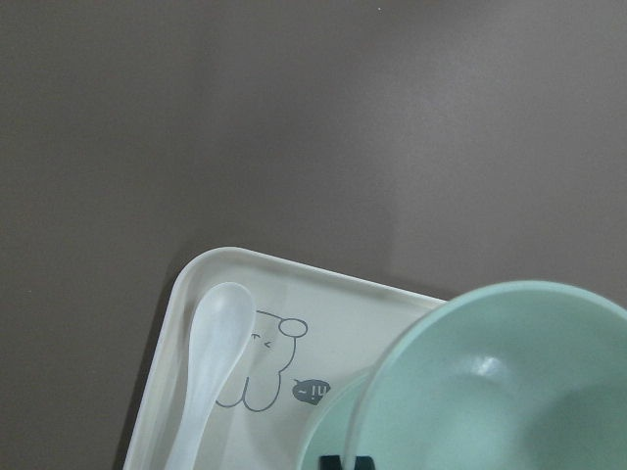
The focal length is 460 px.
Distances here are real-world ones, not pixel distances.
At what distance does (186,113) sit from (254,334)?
5.81 inches

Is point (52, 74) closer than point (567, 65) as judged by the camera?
Yes

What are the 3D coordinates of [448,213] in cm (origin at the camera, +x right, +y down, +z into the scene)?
(9.7, -1.7, 32.9)

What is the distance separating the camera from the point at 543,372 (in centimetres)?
19.7

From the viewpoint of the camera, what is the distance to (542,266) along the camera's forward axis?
346 mm

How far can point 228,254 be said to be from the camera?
0.282 m

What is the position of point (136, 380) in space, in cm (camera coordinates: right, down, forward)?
(-10.8, 8.7, 27.7)

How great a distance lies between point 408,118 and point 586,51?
0.169 meters

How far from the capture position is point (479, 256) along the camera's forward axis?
0.334 m

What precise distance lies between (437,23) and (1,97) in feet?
0.958

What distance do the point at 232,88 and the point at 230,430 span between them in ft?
0.717

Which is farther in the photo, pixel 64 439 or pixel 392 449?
pixel 64 439

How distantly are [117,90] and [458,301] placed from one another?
0.772 feet

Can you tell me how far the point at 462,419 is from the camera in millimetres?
200

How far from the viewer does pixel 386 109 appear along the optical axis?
1.055 ft

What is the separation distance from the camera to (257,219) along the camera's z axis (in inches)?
11.71

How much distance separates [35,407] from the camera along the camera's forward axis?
26.3 cm

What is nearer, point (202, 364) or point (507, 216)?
point (202, 364)

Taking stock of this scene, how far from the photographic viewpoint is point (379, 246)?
316 millimetres

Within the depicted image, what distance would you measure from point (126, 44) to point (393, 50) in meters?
0.178

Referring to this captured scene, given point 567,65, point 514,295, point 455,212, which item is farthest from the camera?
point 567,65

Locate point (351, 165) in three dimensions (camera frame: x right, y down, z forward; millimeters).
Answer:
(26, -49, 314)

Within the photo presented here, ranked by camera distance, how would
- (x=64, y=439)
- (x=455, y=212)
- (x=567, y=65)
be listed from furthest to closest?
(x=567, y=65), (x=455, y=212), (x=64, y=439)
